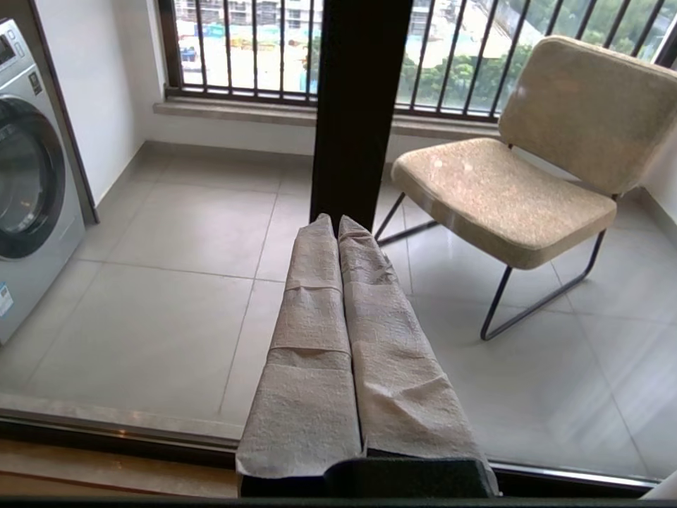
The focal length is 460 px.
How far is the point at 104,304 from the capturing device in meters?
1.46

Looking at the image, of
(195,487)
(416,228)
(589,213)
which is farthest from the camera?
(416,228)

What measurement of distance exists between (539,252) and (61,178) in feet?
4.84

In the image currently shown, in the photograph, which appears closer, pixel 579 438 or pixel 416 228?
pixel 579 438

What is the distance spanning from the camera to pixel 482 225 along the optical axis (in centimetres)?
134.7

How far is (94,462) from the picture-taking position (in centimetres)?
107.7

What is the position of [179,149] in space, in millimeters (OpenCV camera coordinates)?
(-755, -493, 2121)

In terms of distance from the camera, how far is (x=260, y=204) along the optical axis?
6.227 feet

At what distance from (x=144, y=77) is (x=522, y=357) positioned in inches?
72.11

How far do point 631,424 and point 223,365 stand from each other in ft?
3.81

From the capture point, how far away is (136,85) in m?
1.93

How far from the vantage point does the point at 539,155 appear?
5.440 ft

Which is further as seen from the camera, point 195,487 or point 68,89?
point 68,89

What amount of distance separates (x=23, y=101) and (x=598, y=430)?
1.84 metres

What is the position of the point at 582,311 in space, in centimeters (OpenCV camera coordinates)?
(81.9, 19.7, 160.9)

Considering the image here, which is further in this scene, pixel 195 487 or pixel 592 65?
pixel 592 65

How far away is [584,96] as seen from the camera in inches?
59.45

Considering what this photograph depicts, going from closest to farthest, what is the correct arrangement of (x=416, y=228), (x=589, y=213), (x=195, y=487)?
(x=195, y=487), (x=589, y=213), (x=416, y=228)

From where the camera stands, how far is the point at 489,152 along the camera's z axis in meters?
1.69

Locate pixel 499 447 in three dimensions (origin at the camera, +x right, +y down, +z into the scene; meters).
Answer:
(0.423, 0.513, 1.233)

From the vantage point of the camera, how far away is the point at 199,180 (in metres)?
1.98

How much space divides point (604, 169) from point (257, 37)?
4.583ft

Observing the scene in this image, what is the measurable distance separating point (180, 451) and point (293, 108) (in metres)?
1.49
